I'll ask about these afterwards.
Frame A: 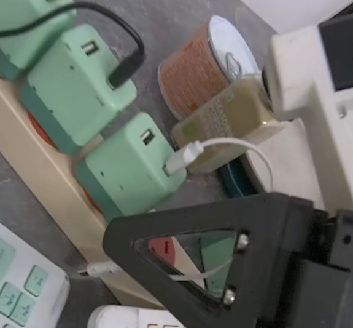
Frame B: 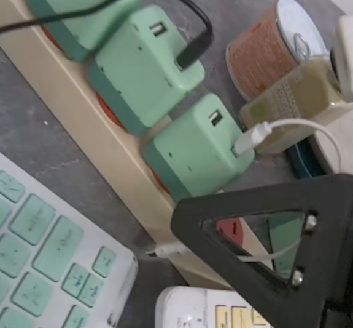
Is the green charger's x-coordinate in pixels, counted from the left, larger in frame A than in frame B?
No
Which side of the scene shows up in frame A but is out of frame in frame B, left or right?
Right
